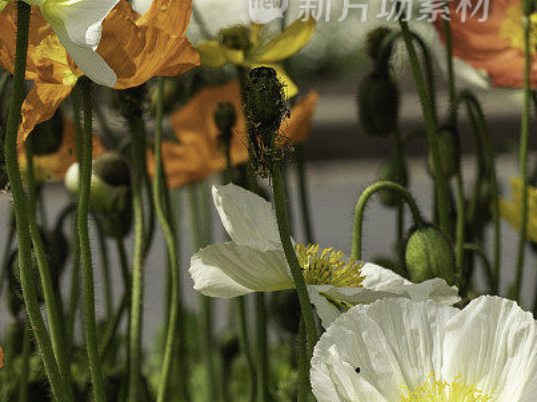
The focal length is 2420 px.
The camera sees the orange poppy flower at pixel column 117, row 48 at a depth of 0.609 m.
